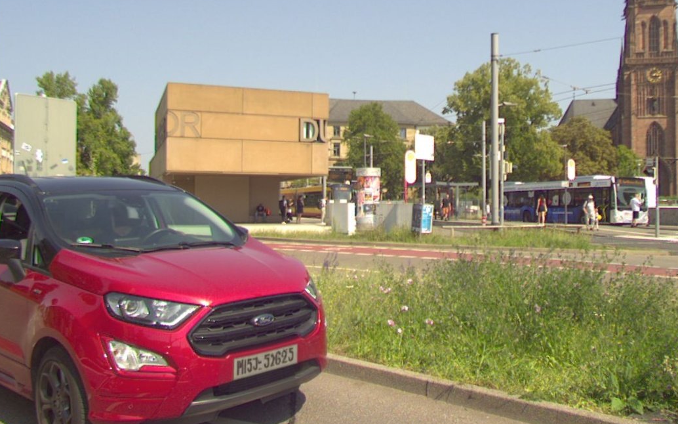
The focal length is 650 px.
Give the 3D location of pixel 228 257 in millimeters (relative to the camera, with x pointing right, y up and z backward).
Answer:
(-694, -274, -4170)

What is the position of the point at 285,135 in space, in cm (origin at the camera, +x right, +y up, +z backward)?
(-307, 425, -3745)

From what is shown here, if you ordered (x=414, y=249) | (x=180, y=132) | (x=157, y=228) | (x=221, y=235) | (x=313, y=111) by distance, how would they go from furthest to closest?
1. (x=313, y=111)
2. (x=180, y=132)
3. (x=414, y=249)
4. (x=157, y=228)
5. (x=221, y=235)

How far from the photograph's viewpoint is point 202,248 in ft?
13.7

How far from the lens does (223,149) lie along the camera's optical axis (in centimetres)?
3640

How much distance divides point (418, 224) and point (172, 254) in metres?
16.8

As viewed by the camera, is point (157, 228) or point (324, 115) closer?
point (157, 228)

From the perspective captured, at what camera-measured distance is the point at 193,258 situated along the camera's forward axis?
4.11 metres

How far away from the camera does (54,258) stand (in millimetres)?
3939

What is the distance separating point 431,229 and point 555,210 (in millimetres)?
23019

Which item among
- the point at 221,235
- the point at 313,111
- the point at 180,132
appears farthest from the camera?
the point at 313,111

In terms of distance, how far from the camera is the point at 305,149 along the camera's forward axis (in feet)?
124

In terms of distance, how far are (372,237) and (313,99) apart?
18.6 m

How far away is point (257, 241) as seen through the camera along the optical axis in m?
4.78

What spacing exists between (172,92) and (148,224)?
3118 centimetres

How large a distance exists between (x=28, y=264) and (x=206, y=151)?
32.0 meters

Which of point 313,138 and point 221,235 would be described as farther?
point 313,138

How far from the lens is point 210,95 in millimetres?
36118

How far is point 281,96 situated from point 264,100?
39.2 inches

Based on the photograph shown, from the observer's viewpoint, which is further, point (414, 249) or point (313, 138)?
point (313, 138)

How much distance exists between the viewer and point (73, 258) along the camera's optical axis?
3835mm

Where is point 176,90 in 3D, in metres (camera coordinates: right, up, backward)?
(-8.78, 6.40, -35.56)

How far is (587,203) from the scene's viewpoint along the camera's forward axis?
106ft
